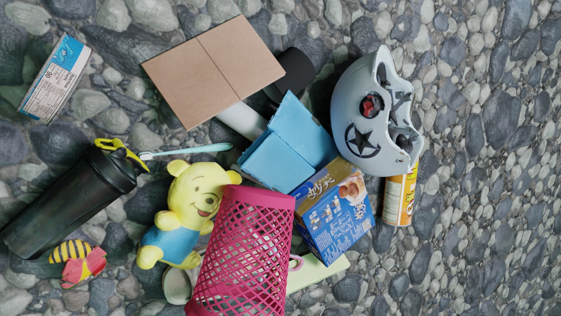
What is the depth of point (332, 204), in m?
0.828
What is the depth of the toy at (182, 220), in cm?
73.6
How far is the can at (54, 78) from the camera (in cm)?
57.1
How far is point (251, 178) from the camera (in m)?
0.827
